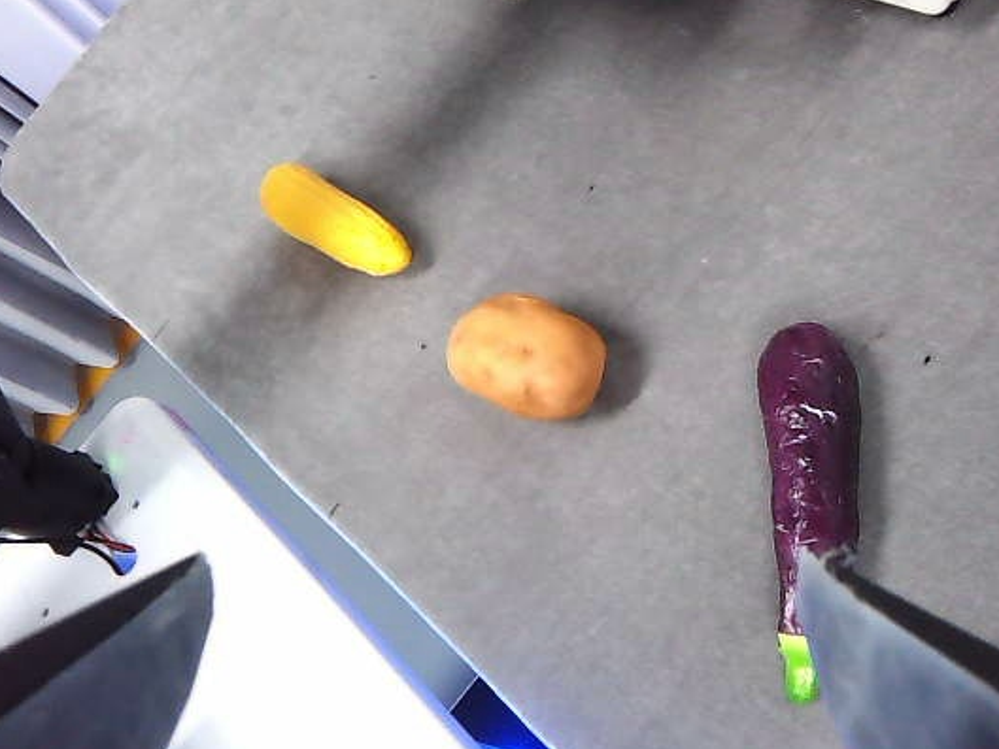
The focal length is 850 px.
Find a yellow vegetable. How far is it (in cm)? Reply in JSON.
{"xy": [327, 219], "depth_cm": 54.2}
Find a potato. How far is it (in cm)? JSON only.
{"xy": [525, 355], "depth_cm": 43.0}
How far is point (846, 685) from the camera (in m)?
0.12
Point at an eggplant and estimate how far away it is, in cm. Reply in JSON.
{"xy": [807, 370], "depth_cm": 38.6}
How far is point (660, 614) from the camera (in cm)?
41.4
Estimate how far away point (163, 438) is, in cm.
57.8
